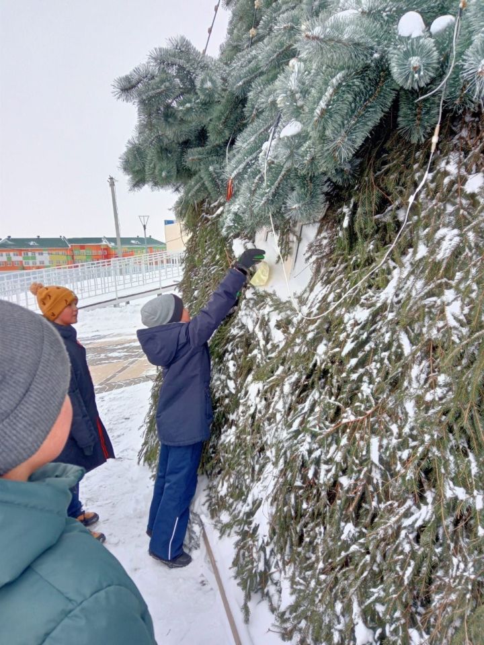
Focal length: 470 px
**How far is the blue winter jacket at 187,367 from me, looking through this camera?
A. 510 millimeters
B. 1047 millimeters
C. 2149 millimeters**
C

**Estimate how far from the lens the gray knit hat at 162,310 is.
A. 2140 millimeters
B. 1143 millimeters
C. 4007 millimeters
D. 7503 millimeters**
A

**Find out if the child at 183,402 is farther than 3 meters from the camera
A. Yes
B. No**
B

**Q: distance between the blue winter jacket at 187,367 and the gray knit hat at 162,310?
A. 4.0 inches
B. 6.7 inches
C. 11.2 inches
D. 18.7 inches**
C

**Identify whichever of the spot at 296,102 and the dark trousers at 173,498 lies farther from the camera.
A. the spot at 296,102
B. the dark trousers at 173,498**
B

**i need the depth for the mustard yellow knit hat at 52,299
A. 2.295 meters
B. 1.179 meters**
A

